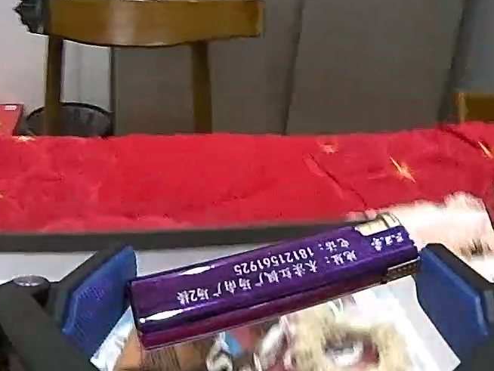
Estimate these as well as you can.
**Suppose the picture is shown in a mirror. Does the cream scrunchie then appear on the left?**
yes

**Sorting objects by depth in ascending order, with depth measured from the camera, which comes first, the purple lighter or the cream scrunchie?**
the purple lighter

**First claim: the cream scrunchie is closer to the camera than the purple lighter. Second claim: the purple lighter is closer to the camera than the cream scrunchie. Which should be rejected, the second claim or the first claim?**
the first claim

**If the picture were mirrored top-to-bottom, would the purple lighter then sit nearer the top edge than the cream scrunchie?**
no

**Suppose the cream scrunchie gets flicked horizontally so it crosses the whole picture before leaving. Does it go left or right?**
left

